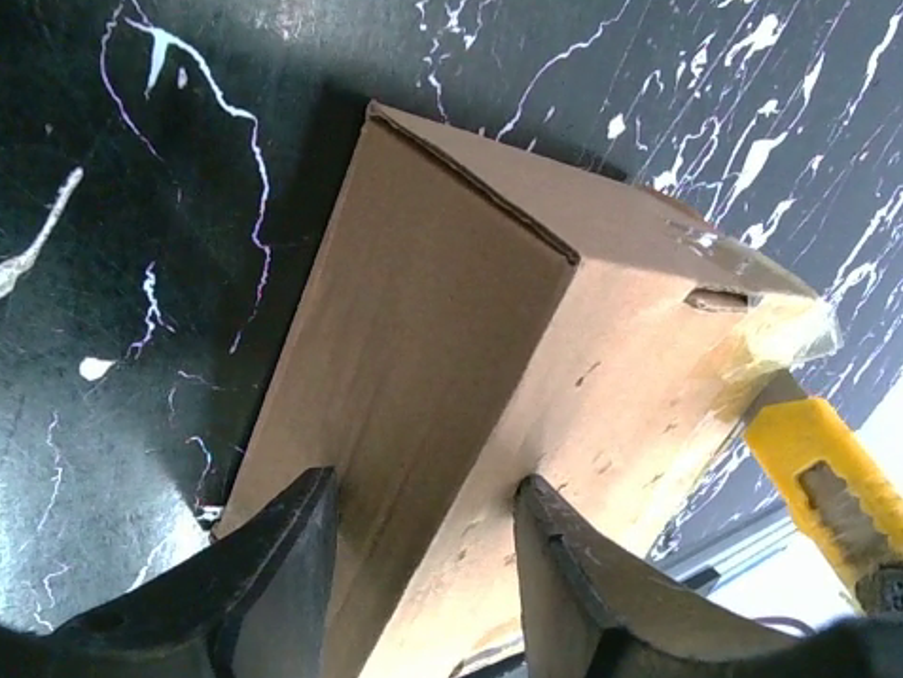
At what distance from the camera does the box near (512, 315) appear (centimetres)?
11.4
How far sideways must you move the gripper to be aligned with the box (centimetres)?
right: 1.4
